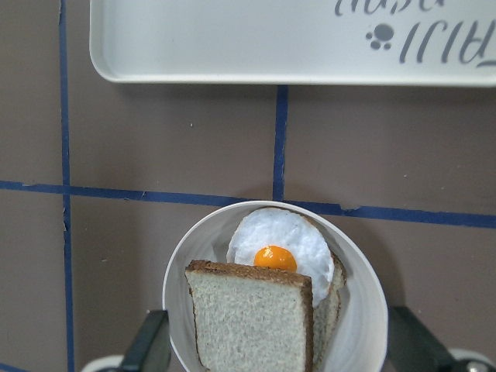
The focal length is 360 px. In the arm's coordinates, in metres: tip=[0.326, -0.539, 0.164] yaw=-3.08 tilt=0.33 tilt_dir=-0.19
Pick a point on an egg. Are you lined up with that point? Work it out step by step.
Egg: at (276, 238)
Spot straight below the gripper: (318, 251)
Offset right in the picture ≈ -0.033 m
Offset up in the picture ≈ 0.010 m
Picture right, in the arm's axes = (cos(yaw), sin(yaw)) = (cos(-3.08), sin(-3.08)) = (-0.998, -0.062)
Picture up, in the arm's axes = (-sin(yaw), cos(yaw)) = (0.062, -0.998)
Move = offset right × picture right + offset up × picture up = -0.033 × (-0.998, -0.062) + 0.010 × (0.062, -0.998) = (0.034, -0.008) m
Target = tip + move = (0.326, -0.539) + (0.034, -0.008) = (0.360, -0.547) m
Length of the move = √(0.034² + (-0.008)²) = 0.035 m
Lined up (within 0.02 m)? 0.035 ≥ 0.02, so no
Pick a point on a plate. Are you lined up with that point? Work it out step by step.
Plate: at (357, 348)
Spot straight below the gripper: (318, 251)
Offset right in the picture ≈ 0.029 m
Offset up in the picture ≈ -0.084 m
Picture right, in the arm's axes = (cos(yaw), sin(yaw)) = (cos(-3.08), sin(-3.08)) = (-0.998, -0.062)
Picture up, in the arm's axes = (-sin(yaw), cos(yaw)) = (0.062, -0.998)
Move = offset right × picture right + offset up × picture up = 0.029 × (-0.998, -0.062) + (-0.084) × (0.062, -0.998) = (-0.034, 0.082) m
Target = tip + move = (0.326, -0.539) + (-0.034, 0.082) = (0.292, -0.457) m
Length of the move = √((-0.034)² + 0.082²) = 0.089 m
Lined up (within 0.02 m)? 0.089 ≥ 0.02, so no
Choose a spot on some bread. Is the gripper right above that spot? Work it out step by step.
Bread: at (257, 321)
Spot straight below the gripper: (318, 251)
Offset right in the picture ≈ -0.049 m
Offset up in the picture ≈ -0.058 m
Picture right, in the arm's axes = (cos(yaw), sin(yaw)) = (cos(-3.08), sin(-3.08)) = (-0.998, -0.062)
Picture up, in the arm's axes = (-sin(yaw), cos(yaw)) = (0.062, -0.998)
Move = offset right × picture right + offset up × picture up = -0.049 × (-0.998, -0.062) + (-0.058) × (0.062, -0.998) = (0.045, 0.061) m
Target = tip + move = (0.326, -0.539) + (0.045, 0.061) = (0.371, -0.478) m
Length of the move = √(0.045² + 0.061²) = 0.076 m
Lined up (within 0.02 m)? 0.076 ≥ 0.02, so no
